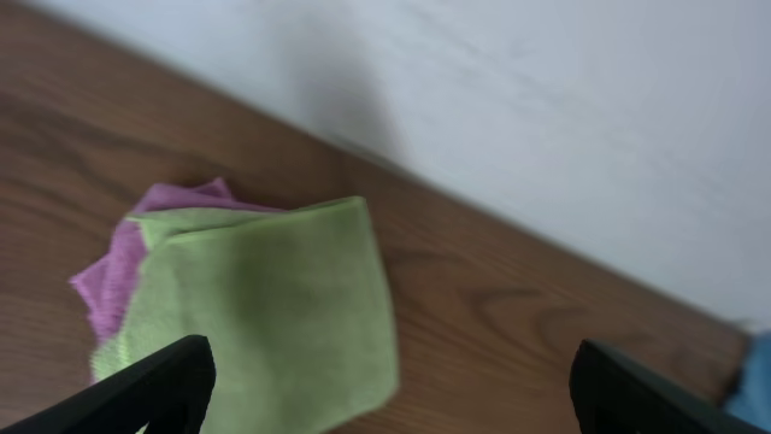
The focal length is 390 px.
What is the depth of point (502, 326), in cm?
42.0
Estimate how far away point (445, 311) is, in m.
0.393
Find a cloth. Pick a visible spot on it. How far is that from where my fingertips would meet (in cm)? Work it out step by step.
Where the fingertips would meet: pixel (384, 356), depth ~ 9.5 cm
Cloth: pixel (260, 281), depth ~ 22.8 cm
Forward = object depth - fingertip depth = 22.8 - 9.5 = 13.3 cm
Right of the fingertips ~ -7.3 cm
Down from the fingertips ~ 0.3 cm
Total distance = sqrt(forward**2 + right**2 + down**2) = sqrt(13.3**2 + (-7.3)**2 + 0.3**2) = 15.2 cm
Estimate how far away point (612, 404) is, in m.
0.078
